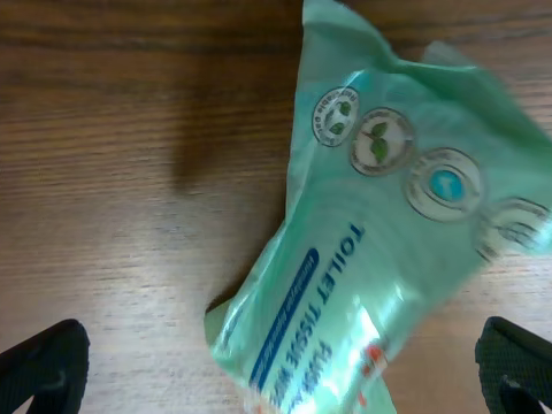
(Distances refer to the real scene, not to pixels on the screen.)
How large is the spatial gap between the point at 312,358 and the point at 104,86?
0.092 m

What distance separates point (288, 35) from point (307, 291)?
66 millimetres

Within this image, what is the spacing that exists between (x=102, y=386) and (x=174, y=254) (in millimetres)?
82

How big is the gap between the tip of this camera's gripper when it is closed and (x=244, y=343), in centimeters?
1.4

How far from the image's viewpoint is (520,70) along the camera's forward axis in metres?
0.097

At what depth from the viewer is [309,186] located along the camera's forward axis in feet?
0.271

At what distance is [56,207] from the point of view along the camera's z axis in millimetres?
126

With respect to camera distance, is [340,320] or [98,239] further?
[98,239]

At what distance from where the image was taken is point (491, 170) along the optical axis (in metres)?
0.064

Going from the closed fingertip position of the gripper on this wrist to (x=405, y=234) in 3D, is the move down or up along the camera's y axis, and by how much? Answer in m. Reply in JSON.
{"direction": "up", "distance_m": 0.029}

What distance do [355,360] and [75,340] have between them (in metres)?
0.062

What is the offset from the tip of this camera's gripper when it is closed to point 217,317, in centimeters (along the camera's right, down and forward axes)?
(-2.5, 0.7, 4.2)

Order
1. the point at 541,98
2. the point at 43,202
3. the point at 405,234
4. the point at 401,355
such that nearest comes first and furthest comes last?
the point at 405,234
the point at 541,98
the point at 43,202
the point at 401,355

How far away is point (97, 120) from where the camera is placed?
11.2cm

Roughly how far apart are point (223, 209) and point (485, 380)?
86 millimetres

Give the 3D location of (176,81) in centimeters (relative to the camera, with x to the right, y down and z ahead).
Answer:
(-2.8, -3.5, 10.5)

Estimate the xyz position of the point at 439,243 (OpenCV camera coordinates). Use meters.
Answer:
(0.029, 0.006, 0.065)

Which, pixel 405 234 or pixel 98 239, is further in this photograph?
pixel 98 239

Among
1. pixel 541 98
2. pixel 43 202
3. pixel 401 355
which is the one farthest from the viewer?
pixel 401 355

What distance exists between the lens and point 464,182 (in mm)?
65

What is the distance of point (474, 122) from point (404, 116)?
1.3 centimetres

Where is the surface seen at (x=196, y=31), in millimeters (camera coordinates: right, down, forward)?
(-21, -46, 99)

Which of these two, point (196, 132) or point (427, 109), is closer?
point (427, 109)

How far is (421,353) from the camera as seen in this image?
0.480 feet

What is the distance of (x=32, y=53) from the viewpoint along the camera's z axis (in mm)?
105

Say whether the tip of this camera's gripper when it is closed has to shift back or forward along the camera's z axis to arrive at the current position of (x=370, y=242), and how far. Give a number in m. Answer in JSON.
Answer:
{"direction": "back", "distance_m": 0.024}

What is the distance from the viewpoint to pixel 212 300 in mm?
140
